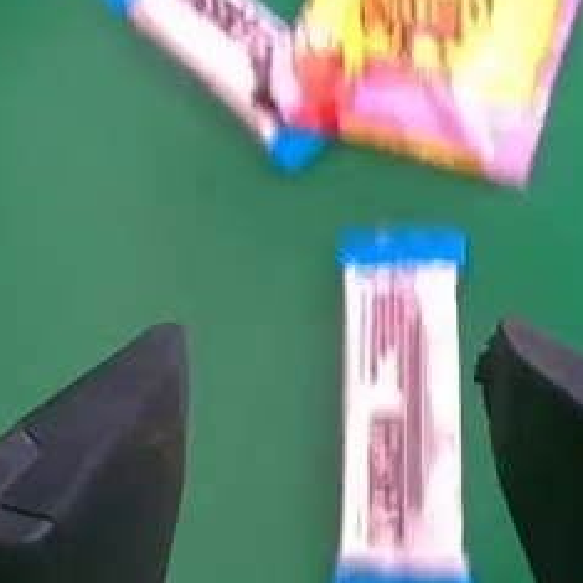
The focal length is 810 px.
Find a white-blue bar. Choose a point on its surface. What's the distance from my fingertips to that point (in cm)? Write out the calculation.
Where the fingertips would meet: at (346, 351), depth ≈ 10.9 cm
White-blue bar: at (400, 420), depth ≈ 19.6 cm
Ahead = object depth - fingertip depth = 19.6 - 10.9 = 8.7 cm
Right of the fingertips ≈ 2.2 cm
Down from the fingertips ≈ 3.2 cm
Straight-line distance = √(ahead² + right² + down²) = √(8.7² + 2.2² + 3.2²) = 9.5 cm
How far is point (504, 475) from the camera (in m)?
0.096
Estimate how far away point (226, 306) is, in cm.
22.7
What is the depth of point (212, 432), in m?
0.216
